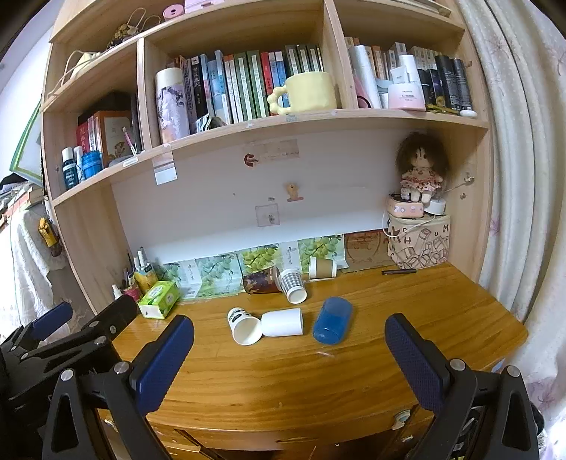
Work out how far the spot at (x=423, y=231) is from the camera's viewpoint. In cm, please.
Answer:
Approx. 58.2 cm.
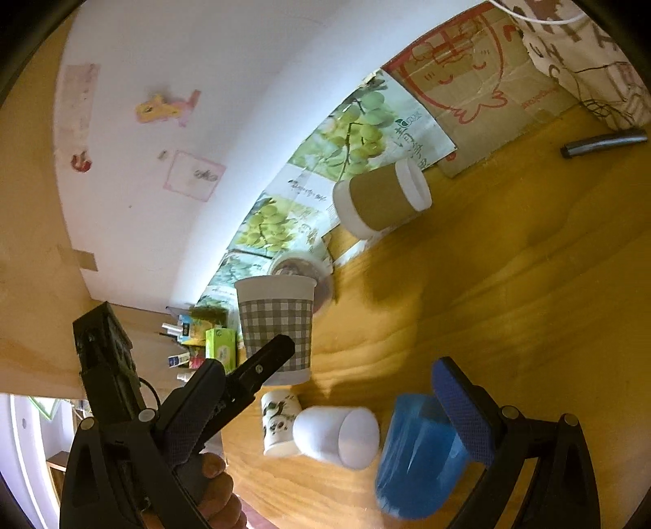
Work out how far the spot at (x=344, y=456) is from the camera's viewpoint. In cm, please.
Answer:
Approx. 18.6 cm.
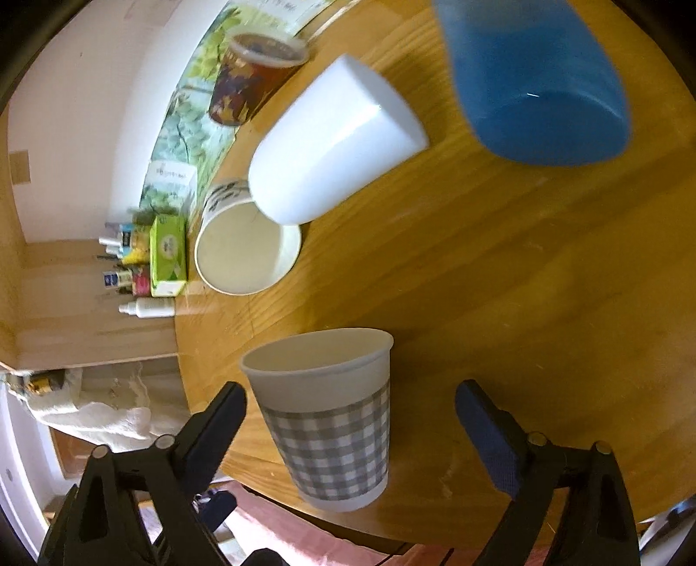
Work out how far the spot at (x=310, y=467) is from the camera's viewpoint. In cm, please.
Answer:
Approx. 9.9 cm.
